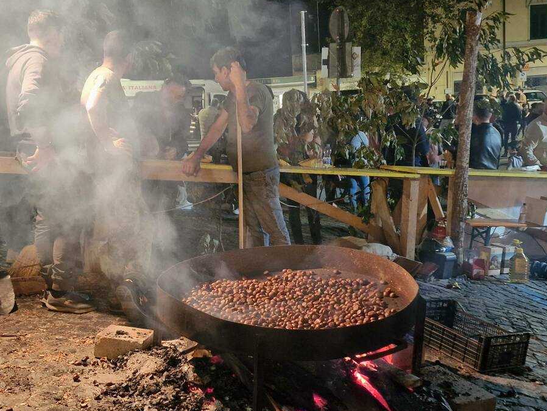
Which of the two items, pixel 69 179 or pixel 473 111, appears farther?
pixel 473 111

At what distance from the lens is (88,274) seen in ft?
18.2

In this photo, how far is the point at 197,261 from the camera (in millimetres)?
3741

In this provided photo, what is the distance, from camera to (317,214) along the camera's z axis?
766cm

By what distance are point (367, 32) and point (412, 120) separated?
7.50 meters

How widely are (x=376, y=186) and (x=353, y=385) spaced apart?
403cm

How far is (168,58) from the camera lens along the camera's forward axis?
6.94 m

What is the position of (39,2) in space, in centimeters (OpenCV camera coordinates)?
(-272, -236, 565)

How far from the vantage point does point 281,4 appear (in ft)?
24.5

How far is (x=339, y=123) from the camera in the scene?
7.50m

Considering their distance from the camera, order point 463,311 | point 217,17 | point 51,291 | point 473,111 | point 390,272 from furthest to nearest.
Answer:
point 473,111 > point 217,17 > point 51,291 > point 463,311 > point 390,272

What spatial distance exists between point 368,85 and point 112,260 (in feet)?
14.5

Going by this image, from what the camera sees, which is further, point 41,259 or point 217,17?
point 217,17

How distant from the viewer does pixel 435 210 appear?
23.0 ft

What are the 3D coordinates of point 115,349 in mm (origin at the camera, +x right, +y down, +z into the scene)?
(-1231, 1117, 3820)

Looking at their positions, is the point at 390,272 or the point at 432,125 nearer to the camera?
the point at 390,272

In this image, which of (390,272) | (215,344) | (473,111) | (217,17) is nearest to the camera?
(215,344)

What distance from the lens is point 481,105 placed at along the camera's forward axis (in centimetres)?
757

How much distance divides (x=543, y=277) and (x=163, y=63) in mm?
6000

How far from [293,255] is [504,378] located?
1.85 m

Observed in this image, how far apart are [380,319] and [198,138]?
7.83 meters

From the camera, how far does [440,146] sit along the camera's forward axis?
30.2ft

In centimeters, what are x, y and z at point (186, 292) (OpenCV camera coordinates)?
(-62, 62, 350)
